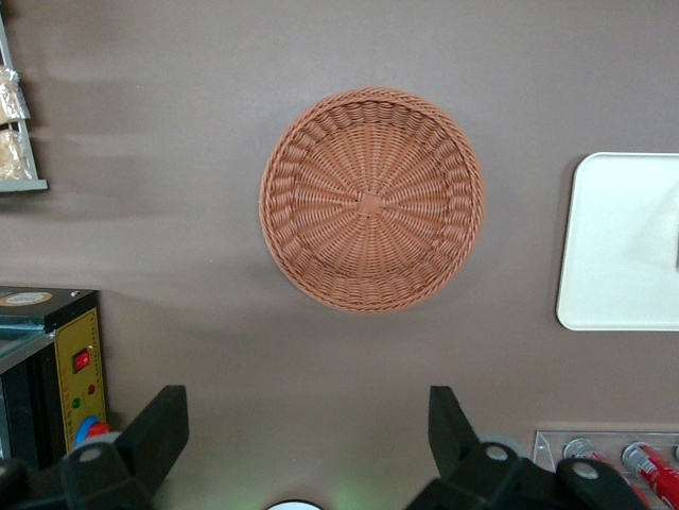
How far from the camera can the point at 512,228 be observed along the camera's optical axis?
1.964 feet

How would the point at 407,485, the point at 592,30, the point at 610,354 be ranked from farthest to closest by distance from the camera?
the point at 407,485
the point at 610,354
the point at 592,30

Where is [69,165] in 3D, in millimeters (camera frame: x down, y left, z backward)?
(-132, 378, -567)

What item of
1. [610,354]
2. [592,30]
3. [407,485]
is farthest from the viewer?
[407,485]

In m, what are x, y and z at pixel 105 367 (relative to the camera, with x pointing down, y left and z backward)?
(0.164, 0.365, -0.630)

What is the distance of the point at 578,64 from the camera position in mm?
554

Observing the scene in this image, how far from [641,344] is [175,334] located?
28.46 inches

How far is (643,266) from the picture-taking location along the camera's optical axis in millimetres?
614

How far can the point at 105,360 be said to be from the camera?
0.628 m

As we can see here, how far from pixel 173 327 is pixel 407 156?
1.396ft

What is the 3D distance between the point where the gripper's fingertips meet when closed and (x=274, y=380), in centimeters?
50.5

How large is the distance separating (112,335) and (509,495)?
656 millimetres

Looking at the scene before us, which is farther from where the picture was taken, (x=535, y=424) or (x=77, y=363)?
(x=535, y=424)

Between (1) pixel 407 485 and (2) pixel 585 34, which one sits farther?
(1) pixel 407 485

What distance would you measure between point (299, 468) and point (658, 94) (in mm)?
769

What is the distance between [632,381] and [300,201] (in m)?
0.598

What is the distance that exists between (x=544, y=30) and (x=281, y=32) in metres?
0.349

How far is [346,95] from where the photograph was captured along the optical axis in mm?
509

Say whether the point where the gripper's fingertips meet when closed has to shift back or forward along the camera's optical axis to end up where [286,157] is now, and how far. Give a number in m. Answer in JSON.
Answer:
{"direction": "forward", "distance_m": 0.376}

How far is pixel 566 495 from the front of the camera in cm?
9.2

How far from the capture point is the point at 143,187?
22.65 inches

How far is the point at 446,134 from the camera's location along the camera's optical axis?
0.522 metres

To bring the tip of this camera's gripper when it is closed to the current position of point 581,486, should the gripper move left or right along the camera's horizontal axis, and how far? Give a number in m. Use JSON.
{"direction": "right", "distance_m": 0.065}

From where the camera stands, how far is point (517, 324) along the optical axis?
630 mm

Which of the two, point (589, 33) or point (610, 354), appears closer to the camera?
point (589, 33)

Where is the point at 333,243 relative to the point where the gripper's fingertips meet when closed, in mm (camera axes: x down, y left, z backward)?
(-76, 0, -426)

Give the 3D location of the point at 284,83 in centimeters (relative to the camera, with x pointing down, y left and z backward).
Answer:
(-23.7, 7.7, -55.1)
